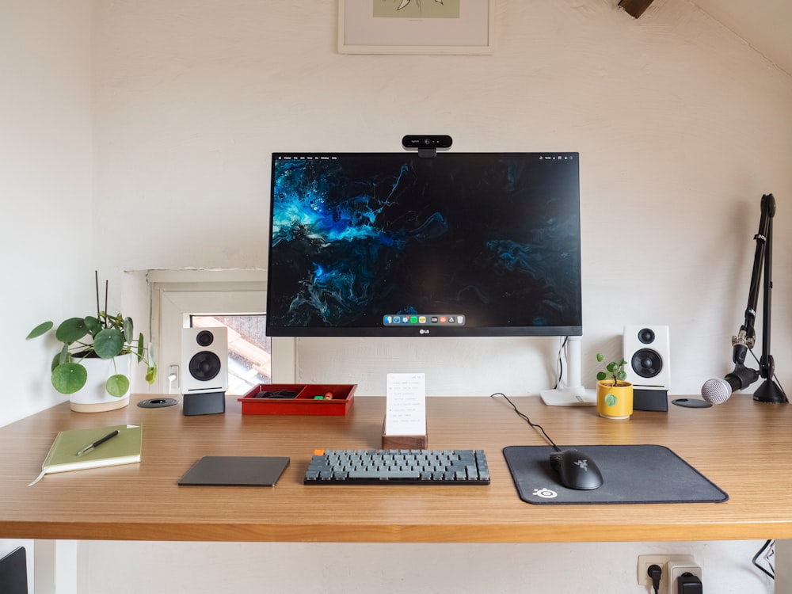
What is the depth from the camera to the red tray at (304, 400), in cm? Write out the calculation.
Edge pixels: (238, 400), (353, 400)
Actual span across the view: about 26.9 cm
Span in the image = 353 - 238 = 115 px
Focal length: about 520 px
Depth = focal length * actual span / span in the image = 520 * 26.9 / 115 = 121.6 cm
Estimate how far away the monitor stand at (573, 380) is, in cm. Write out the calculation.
Edge pixels: (570, 336), (570, 406)
Actual span across the view: about 18.5 cm
Span in the image = 406 - 336 = 70 px
Depth = focal length * actual span / span in the image = 520 * 18.5 / 70 = 137.4 cm
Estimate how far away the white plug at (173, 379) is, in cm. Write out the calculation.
Edge pixels: (173, 364), (172, 394)
Actual span across the view: about 9.0 cm
Span in the image = sqrt((173 - 172)^2 + (394 - 364)^2) = 30 px
Depth = focal length * actual span / span in the image = 520 * 9.0 / 30 = 156.0 cm
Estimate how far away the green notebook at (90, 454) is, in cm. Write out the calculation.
Edge pixels: (28, 483), (140, 459)
Actual span across the view: about 20.2 cm
Span in the image = sqrt((140 - 28)^2 + (483 - 459)^2) = 115 px
Depth = focal length * actual span / span in the image = 520 * 20.2 / 115 = 91.3 cm
